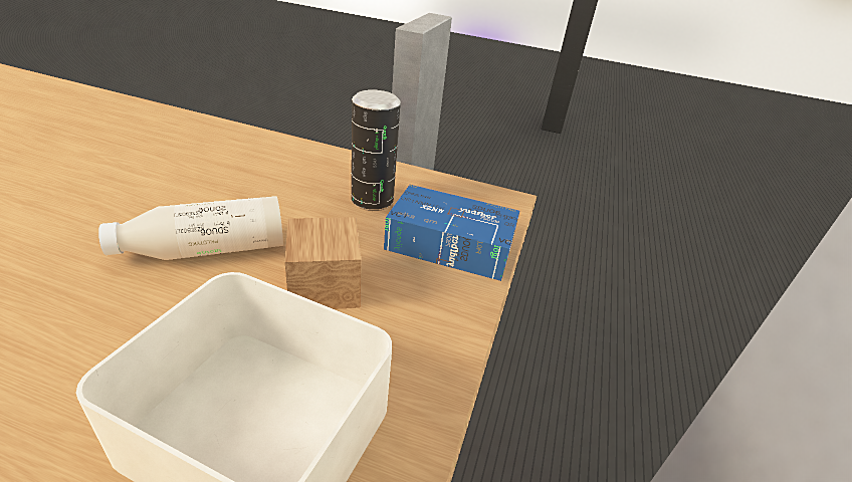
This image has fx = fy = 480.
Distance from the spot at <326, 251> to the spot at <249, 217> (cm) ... 10.4
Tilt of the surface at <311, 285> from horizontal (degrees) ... 90
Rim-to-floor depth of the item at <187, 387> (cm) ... 6.7
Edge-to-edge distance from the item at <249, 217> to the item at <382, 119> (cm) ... 9.6
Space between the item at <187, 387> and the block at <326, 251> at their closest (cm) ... 3.9
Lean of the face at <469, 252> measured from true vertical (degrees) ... 0
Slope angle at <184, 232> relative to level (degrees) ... 59
